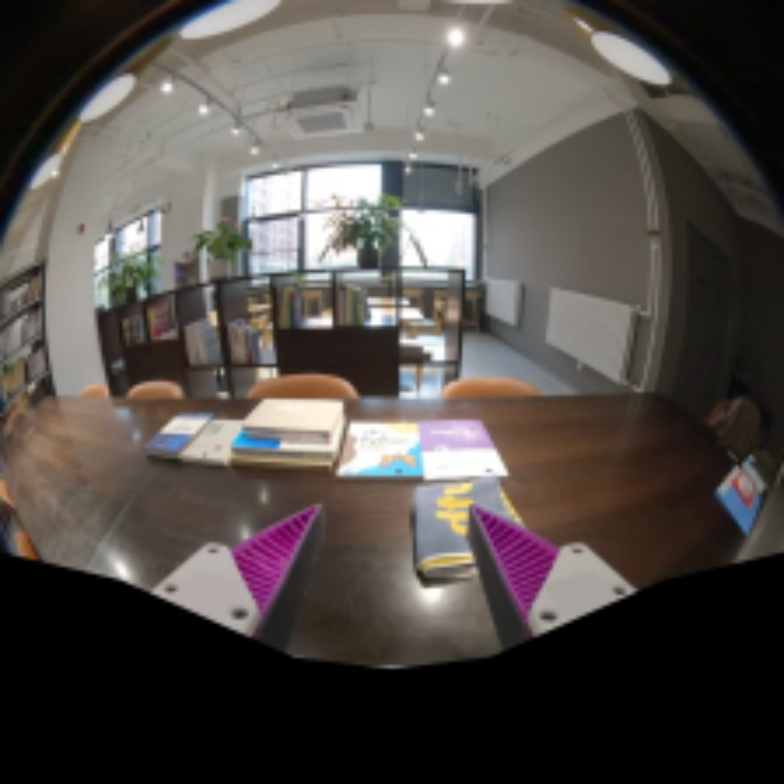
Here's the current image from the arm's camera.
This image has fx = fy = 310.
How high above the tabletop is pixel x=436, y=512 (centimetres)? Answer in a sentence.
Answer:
Relative to the tabletop, the height of pixel x=436, y=512 is 4.8 centimeters.
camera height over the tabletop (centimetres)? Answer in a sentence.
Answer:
The lens's height over the tabletop is 42.5 centimeters.
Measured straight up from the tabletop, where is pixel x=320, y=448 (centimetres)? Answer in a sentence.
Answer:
Measured up from the tabletop, pixel x=320, y=448 is at 4.9 centimeters.
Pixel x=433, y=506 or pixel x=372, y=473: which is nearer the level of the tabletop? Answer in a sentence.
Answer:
Of pixel x=433, y=506 and pixel x=372, y=473, pixel x=372, y=473 is lower.
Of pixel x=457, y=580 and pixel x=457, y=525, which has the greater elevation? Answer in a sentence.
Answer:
The one that's higher is pixel x=457, y=525.
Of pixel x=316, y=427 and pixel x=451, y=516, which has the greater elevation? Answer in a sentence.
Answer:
Of pixel x=316, y=427 and pixel x=451, y=516, pixel x=316, y=427 is higher.
